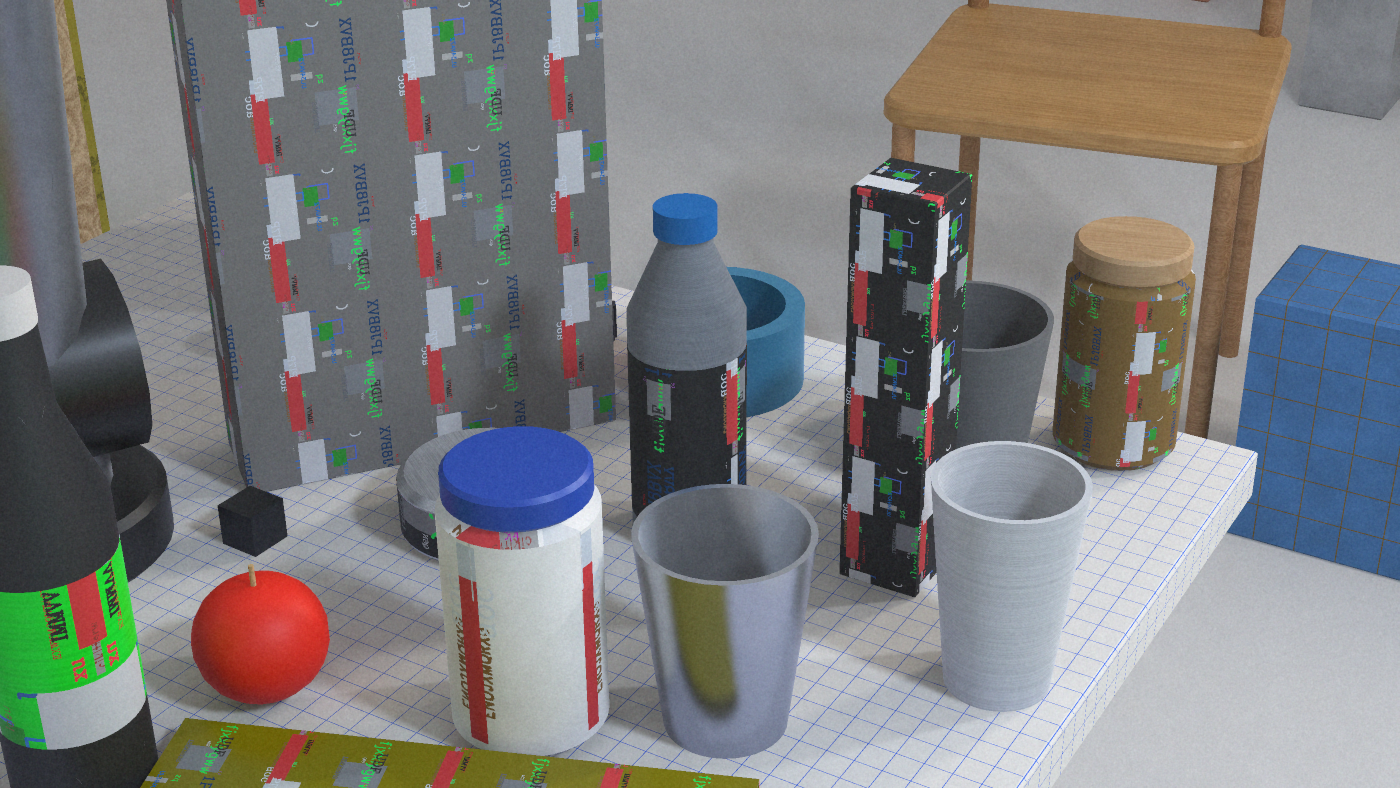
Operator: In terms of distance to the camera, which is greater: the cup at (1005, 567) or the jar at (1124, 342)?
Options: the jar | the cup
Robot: the jar
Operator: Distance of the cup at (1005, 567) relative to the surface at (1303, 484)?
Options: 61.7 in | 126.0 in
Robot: 61.7 in
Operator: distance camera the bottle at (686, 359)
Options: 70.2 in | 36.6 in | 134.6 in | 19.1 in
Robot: 36.6 in
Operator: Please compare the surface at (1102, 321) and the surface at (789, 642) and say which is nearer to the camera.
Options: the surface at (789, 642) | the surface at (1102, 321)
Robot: the surface at (789, 642)
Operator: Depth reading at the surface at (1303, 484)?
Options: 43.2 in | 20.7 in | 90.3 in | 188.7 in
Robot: 90.3 in
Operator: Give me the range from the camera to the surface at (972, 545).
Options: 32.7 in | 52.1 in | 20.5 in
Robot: 32.7 in
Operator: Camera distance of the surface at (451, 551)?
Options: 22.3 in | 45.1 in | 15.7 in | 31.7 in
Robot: 31.7 in
